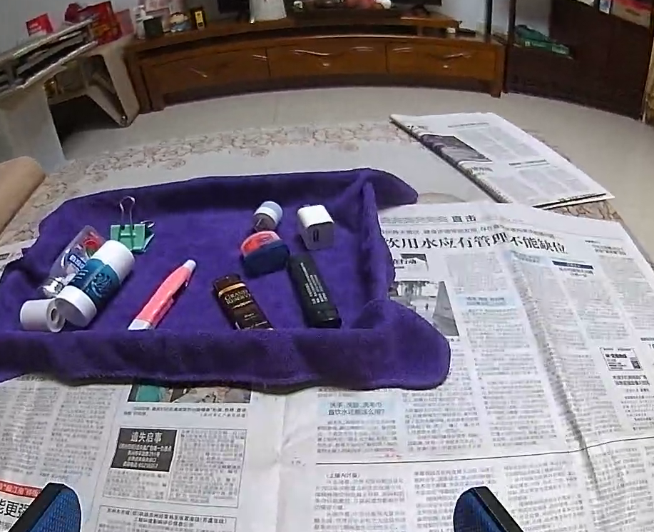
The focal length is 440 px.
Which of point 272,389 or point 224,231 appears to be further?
point 224,231

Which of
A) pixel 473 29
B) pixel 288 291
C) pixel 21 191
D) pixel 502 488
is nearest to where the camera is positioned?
pixel 502 488

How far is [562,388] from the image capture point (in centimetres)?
26.5

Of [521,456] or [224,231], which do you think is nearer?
[521,456]

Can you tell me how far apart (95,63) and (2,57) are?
80.7 cm

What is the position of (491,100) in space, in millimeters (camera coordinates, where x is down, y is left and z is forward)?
(-851, -823, 1983)

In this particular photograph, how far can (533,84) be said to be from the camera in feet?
6.726

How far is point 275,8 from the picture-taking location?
1.787 m

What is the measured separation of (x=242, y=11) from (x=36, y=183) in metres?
1.715

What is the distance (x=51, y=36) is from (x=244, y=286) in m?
1.470

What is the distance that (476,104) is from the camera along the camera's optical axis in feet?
6.277

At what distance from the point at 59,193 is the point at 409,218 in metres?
0.458

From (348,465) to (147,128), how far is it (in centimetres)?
194.7

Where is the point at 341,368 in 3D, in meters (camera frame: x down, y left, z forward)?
(0.062, -0.009, 0.264)

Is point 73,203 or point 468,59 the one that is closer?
point 73,203

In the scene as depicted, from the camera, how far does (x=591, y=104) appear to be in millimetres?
2103

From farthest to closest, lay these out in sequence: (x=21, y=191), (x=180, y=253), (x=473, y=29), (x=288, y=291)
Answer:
(x=473, y=29), (x=21, y=191), (x=180, y=253), (x=288, y=291)

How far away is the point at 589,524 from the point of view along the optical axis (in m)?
0.192

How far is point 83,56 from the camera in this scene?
65.81 inches

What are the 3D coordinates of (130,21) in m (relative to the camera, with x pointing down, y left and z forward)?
(-1.395, 0.977, 1.964)

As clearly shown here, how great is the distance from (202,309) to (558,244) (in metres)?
0.333

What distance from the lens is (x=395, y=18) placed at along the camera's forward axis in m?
1.821

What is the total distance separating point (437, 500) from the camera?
21.2 centimetres
